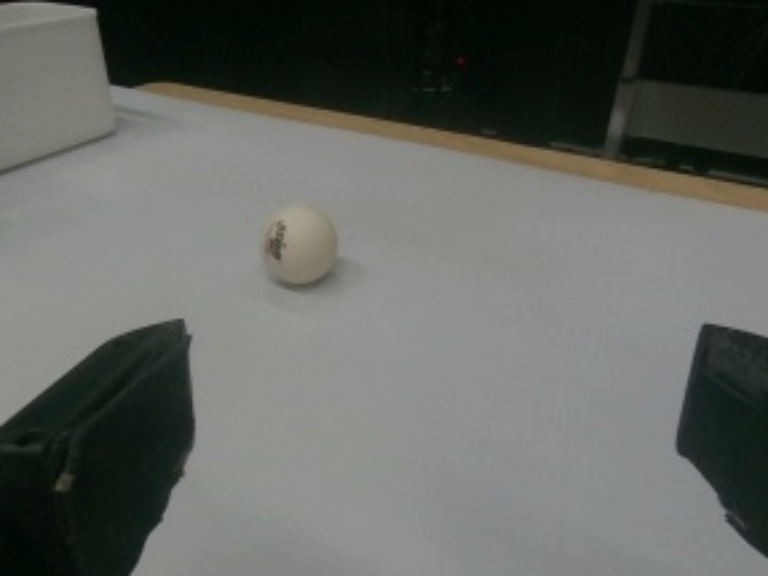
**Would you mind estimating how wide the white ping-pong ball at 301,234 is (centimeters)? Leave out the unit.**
3.6

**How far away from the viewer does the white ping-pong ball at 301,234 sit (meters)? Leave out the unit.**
0.280

